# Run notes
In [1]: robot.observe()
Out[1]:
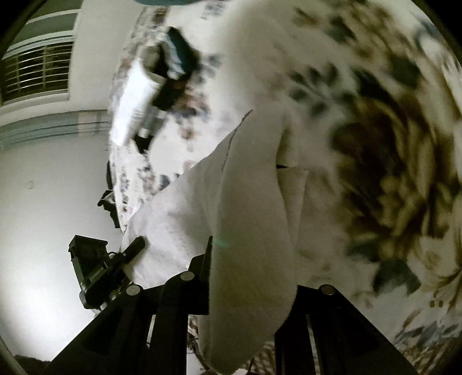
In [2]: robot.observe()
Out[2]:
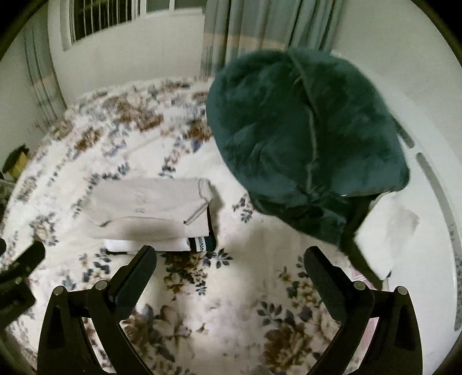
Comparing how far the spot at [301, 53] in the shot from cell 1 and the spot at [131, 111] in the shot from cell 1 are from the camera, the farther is the spot at [131, 111] in the shot from cell 1.
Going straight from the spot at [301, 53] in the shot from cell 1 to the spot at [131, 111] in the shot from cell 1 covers 14.4 inches.
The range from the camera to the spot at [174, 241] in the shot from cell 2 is 16.8 inches.
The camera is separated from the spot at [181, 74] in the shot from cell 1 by 11.4 inches.
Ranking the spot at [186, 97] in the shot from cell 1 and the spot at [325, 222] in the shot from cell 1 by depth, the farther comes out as the spot at [186, 97] in the shot from cell 1.
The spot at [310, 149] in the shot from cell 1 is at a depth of 7.2 inches.
